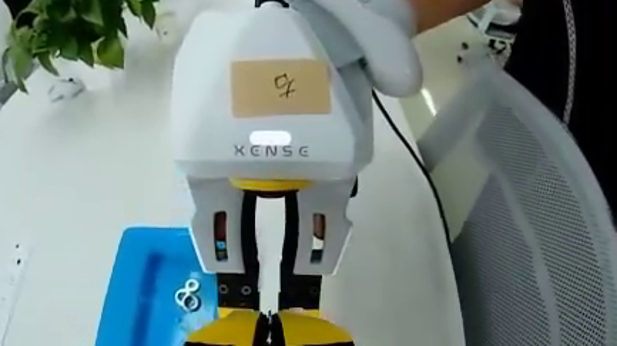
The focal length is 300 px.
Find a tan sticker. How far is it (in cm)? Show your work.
Position in the image: (294, 86)
Endpoints: (231, 89), (329, 86)
Size in pixels = sqrt((329 - 231)^2 + (89 - 86)^2) = 98 px
Actual size: about 2.5 cm
Depth = focal length * actual size / size in pixels = 300 * 2.5 / 98 = 7.7 cm
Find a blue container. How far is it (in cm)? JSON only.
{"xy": [144, 325], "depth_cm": 27.1}
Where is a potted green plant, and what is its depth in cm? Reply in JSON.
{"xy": [76, 17], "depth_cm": 41.0}
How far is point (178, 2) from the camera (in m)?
1.022
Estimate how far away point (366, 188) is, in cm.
35.5
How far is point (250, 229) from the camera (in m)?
0.157
